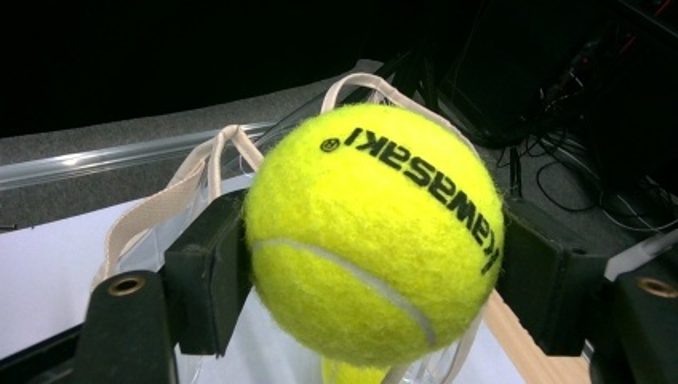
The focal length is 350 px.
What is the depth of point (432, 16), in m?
1.216
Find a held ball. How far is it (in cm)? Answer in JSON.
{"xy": [373, 232], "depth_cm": 6.9}
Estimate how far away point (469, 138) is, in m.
1.578
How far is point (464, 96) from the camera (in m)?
1.611
